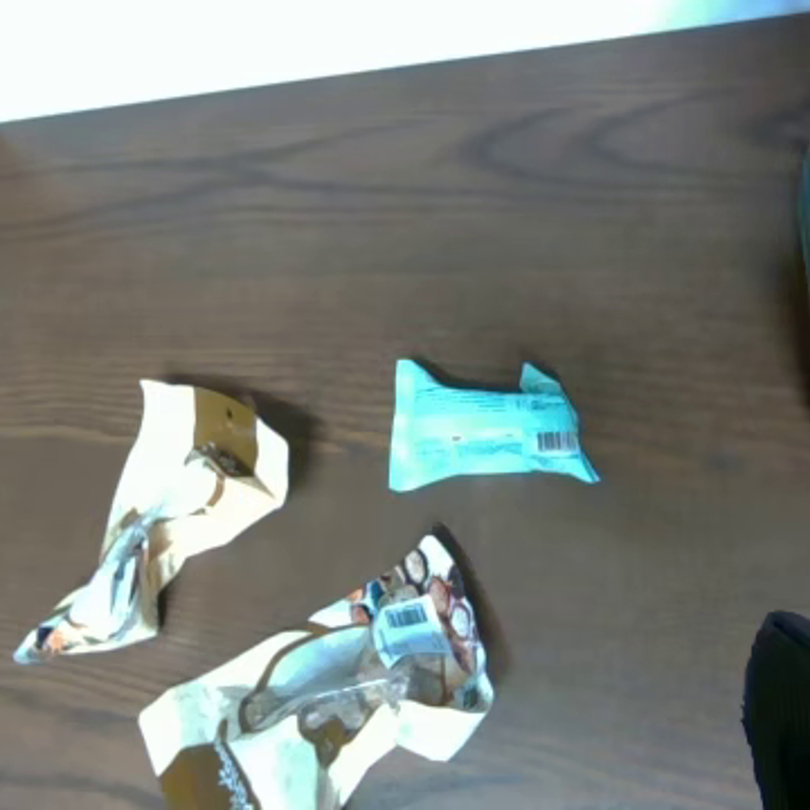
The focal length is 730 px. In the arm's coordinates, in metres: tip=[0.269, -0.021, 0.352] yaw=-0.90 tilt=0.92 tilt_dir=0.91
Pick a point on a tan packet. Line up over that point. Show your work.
Tan packet: at (203, 475)
Where the gripper would land: (495, 719)
Offset right in the picture ~ -0.168 m
Offset up in the picture ~ 0.146 m
Picture right, in the arm's axes = (cos(yaw), sin(yaw)) = (cos(-0.90), sin(-0.90)) = (0.622, -0.783)
Picture up, in the arm's axes = (-sin(yaw), cos(yaw)) = (0.783, 0.622)
Move = offset right * picture right + offset up * picture up = -0.168 * (0.622, -0.783) + 0.146 * (0.783, 0.622) = (0.010, 0.222) m
New position = tip + move = (0.269, -0.021) + (0.010, 0.222) = (0.279, 0.201) m
Distance to move = sqrt(0.010**2 + 0.222**2) = 0.222 m
Lined up before moving (within 0.02 m)? 0.222 >= 0.02, so no
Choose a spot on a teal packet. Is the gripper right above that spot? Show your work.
Teal packet: at (469, 430)
Where the gripper would land: (495, 719)
Offset right in the picture ~ 0.002 m
Offset up in the picture ~ 0.160 m
Picture right, in the arm's axes = (cos(yaw), sin(yaw)) = (cos(-0.90), sin(-0.90)) = (0.622, -0.783)
Picture up, in the arm's axes = (-sin(yaw), cos(yaw)) = (0.783, 0.622)
Move = offset right * picture right + offset up * picture up = 0.002 * (0.622, -0.783) + 0.160 * (0.783, 0.622) = (0.127, 0.098) m
New position = tip + move = (0.269, -0.021) + (0.127, 0.098) = (0.396, 0.077) m
Distance to move = sqrt(0.127**2 + 0.098**2) = 0.160 m
Lined up (within 0.02 m)? 0.160 >= 0.02, so no
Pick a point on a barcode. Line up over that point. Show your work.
Barcode: at (554, 442)
Where the gripper would land: (495, 719)
Offset right in the picture ~ 0.050 m
Offset up in the picture ~ 0.149 m
Picture right, in the arm's axes = (cos(yaw), sin(yaw)) = (cos(-0.90), sin(-0.90)) = (0.622, -0.783)
Picture up, in the arm's axes = (-sin(yaw), cos(yaw)) = (0.783, 0.622)
Move = offset right * picture right + offset up * picture up = 0.050 * (0.622, -0.783) + 0.149 * (0.783, 0.622) = (0.148, 0.054) m
New position = tip + move = (0.269, -0.021) + (0.148, 0.054) = (0.417, 0.033) m
Distance to move = sqrt(0.148**2 + 0.054**2) = 0.158 m
Lined up before moving (within 0.02 m)? 0.158 >= 0.02, so no
